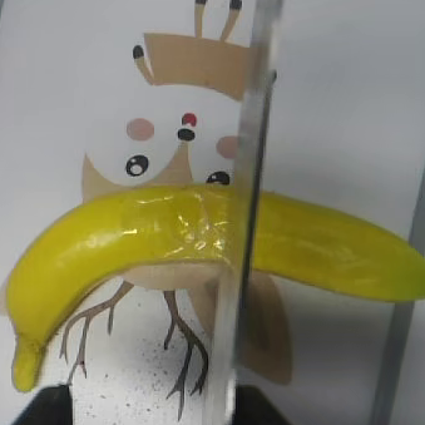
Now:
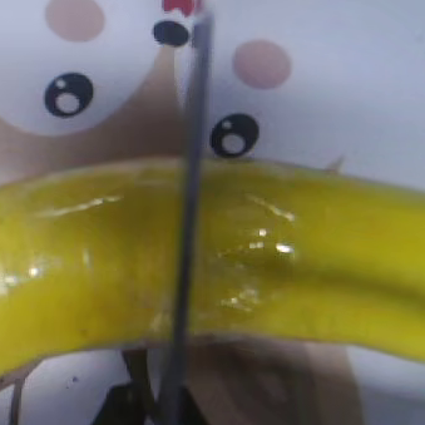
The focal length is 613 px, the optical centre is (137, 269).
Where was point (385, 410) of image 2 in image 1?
[300, 322]
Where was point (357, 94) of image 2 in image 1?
[281, 160]
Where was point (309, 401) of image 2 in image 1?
[259, 317]
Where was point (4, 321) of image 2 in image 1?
[106, 264]
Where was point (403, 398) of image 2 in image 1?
[310, 316]
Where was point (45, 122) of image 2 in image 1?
[126, 179]
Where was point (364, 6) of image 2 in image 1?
[283, 117]
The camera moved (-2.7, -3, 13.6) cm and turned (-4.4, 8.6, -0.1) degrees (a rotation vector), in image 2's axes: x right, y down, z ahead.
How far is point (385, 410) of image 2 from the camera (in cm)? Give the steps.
Match in image 1: (300, 322)
Lens distortion: small
Corrected for the turn = (300, 322) rotated by (4.4, -8.6, 0.1) degrees = (204, 274)
Parallax in x = 204 - 385 = -181 px
Pixels from centre = 204 - 137 = 67 px
Depth = (focal length × move right - pixels from centre × move ahead) / parallax = (613 × (-2.7) - 67 × 13.6) / (-181) = (-1655.1 - 911.2) / (-181) = -2566.3 / (-181) = 14.2 cm
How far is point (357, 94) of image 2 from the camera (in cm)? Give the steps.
Match in image 1: (281, 160)
Lens distortion: small
Corrected for the turn = (281, 160) rotated by (4.4, -8.6, 0.1) degrees = (188, 114)
Parallax in x = 188 - 357 = -169 px
Pixels from centre = 188 - 137 = 51 px
Depth = (focal length × move right - pixels from centre × move ahead) / parallax = (613 × (-2.7) - 51 × 13.6) / (-169) = (-1655.1 - 693.6) / (-169) = -2348.7 / (-169) = 13.9 cm
